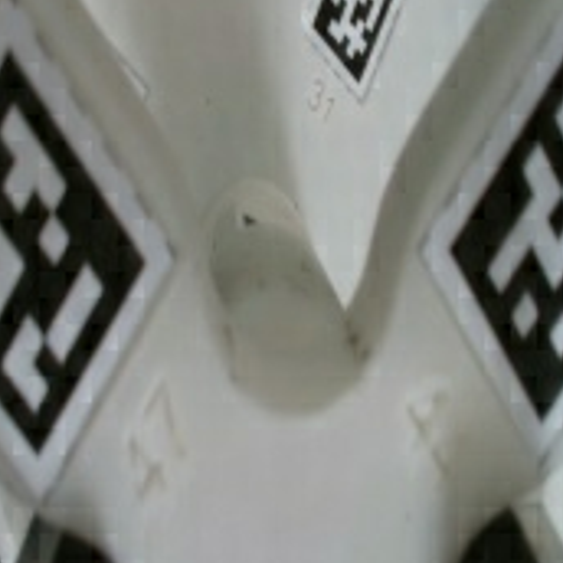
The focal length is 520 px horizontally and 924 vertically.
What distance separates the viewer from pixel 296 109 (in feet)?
0.59

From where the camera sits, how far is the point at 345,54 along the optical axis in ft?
0.59

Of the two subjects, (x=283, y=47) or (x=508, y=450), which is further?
(x=283, y=47)

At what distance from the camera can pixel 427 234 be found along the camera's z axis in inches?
2.48

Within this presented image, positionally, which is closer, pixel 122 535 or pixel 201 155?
pixel 122 535

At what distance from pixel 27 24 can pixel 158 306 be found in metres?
0.02

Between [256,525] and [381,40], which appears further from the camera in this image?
[381,40]

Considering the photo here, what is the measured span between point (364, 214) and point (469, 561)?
0.12m

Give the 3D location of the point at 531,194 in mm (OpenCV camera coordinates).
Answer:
(29, -6, 63)

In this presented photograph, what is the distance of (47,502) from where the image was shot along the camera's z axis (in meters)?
0.07

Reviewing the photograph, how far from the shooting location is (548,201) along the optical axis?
0.207ft

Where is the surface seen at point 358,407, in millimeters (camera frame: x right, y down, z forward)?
(10, 9, 68)

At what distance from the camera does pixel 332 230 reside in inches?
7.35

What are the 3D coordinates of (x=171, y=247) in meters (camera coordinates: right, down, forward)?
(-0.013, -0.002, 0.060)

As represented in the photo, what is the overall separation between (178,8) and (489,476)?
0.14 meters

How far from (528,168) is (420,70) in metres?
0.13

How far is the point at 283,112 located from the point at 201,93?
0.094 ft

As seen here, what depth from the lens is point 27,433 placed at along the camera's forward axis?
6.3cm

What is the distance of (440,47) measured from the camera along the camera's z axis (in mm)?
182

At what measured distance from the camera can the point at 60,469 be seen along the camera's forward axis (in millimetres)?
65

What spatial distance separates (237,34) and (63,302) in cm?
12.6
